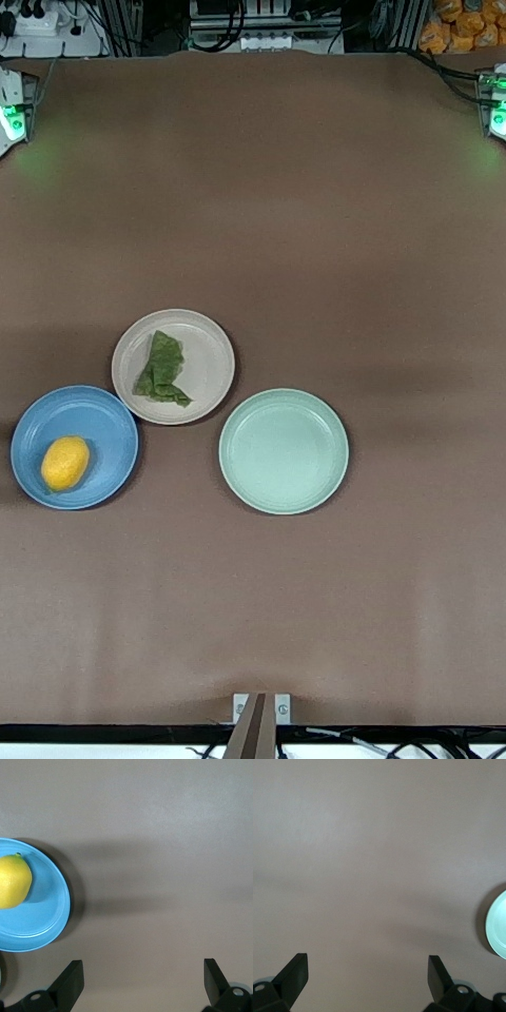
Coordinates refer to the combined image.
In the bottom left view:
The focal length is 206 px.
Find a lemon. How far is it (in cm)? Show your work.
Pixel: (6, 881)
Opposite edges: (9, 855), (9, 908)
Size in the image = 908 - 855 = 53 px
Physical size: about 8.1 cm
Depth = focal length * physical size / size in the image = 206 * 8.1 / 53 = 31.5 cm
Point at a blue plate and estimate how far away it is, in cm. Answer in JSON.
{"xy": [50, 918], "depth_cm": 36.7}
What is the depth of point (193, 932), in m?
0.393
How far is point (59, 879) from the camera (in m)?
0.348
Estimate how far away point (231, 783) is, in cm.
32.8
